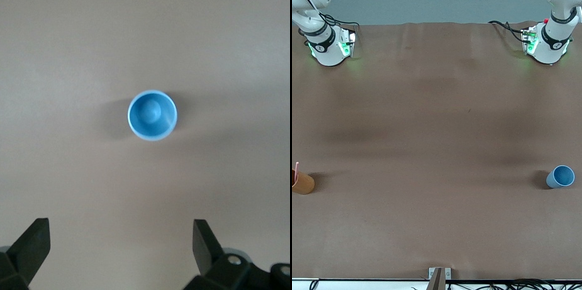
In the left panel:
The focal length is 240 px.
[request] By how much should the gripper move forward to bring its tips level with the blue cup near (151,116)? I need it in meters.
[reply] 0.331 meters.
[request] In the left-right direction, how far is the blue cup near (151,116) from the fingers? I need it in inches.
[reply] About 1.6 inches to the right, I think.
